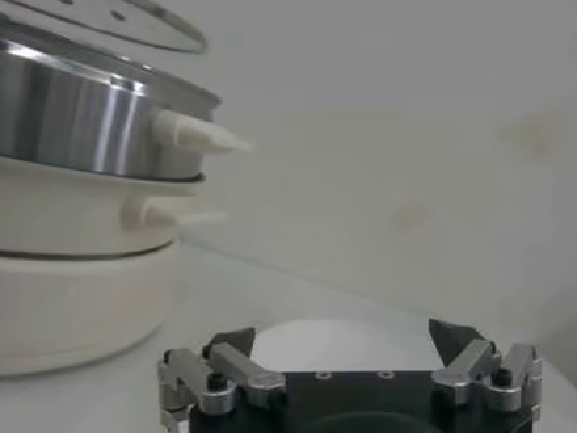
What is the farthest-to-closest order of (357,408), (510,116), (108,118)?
(510,116), (108,118), (357,408)

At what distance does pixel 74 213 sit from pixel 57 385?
12.5cm

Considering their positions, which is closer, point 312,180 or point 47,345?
point 47,345

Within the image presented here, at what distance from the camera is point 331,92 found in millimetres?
668

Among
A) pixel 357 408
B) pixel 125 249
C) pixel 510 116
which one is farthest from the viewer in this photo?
pixel 510 116

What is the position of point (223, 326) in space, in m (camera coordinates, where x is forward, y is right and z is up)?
(0.463, -0.068, -0.117)

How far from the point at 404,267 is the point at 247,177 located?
11.37 inches

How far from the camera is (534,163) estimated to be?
2.084 feet

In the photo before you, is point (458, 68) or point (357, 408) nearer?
point (357, 408)

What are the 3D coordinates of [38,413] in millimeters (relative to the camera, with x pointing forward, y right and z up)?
(280, -157, -125)

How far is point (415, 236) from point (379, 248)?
0.06 m

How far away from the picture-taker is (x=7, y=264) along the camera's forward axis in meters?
0.27

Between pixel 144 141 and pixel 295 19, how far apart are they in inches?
17.92

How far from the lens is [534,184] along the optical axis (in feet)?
2.10

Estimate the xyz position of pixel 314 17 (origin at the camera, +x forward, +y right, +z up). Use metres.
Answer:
(0.663, 0.040, 0.300)

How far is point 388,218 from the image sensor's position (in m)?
0.67

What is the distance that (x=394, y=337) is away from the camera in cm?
49.9

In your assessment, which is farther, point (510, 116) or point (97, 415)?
point (510, 116)

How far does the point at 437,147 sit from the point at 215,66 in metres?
0.37

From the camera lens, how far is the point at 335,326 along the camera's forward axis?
0.48m

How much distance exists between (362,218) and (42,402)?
49.3cm

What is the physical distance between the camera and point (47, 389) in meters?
0.30

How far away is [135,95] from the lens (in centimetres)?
29.1
